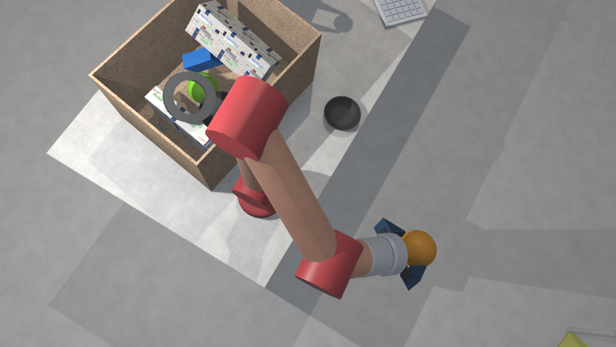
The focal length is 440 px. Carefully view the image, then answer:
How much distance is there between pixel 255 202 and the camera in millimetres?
947

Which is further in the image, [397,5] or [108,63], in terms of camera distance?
[397,5]

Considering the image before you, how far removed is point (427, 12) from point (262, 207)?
767 millimetres

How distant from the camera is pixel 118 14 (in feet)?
6.54

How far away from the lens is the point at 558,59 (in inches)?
82.94

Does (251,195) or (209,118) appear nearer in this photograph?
(251,195)

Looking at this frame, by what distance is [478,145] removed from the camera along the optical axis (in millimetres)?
1953

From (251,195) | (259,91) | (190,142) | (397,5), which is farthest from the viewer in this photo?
(397,5)

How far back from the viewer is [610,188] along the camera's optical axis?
6.382 ft

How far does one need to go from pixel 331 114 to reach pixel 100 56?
1.28 meters

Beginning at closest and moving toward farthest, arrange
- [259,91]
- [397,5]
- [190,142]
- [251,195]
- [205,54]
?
[259,91] < [251,195] < [205,54] < [190,142] < [397,5]

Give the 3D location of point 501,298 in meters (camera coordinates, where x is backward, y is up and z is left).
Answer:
(-1.779, -0.499, -0.774)

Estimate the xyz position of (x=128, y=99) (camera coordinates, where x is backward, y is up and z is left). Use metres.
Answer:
(-1.083, 0.180, 0.438)

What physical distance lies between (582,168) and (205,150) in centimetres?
171.3

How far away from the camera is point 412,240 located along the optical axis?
86.0cm

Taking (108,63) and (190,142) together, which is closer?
(108,63)

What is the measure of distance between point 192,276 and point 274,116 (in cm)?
124.8

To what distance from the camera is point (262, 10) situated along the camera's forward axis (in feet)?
3.51

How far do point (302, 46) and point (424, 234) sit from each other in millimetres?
529

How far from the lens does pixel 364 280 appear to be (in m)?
1.76

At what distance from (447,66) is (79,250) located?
1748 mm

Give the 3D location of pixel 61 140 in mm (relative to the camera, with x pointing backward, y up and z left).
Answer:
(-1098, 82, 608)

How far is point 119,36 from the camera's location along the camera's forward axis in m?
1.97
